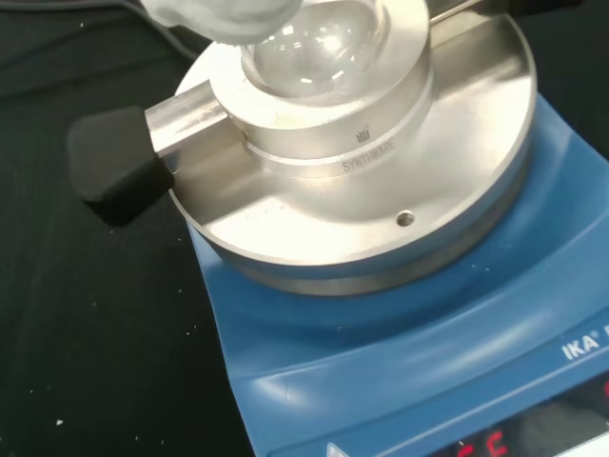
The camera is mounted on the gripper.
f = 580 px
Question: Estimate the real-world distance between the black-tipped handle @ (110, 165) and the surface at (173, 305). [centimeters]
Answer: Looks like 11.0cm.

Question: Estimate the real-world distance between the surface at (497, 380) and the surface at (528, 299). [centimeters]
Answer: Looks like 3.0cm.

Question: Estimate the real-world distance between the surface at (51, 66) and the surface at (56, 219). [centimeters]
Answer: Looks like 15.1cm.

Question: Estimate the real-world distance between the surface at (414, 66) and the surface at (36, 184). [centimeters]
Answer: Looks like 28.0cm.

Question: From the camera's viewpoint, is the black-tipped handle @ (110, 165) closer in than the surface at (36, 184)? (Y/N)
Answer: Y

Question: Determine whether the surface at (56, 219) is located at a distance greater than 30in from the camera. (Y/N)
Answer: N

